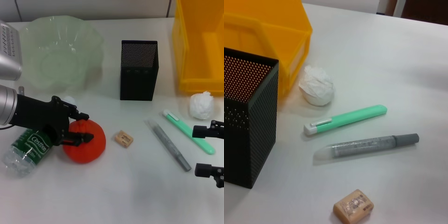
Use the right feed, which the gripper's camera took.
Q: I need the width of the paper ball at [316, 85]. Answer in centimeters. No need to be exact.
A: 5 cm
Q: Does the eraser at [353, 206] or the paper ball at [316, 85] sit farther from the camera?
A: the paper ball
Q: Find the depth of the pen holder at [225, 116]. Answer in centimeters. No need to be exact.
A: 23 cm
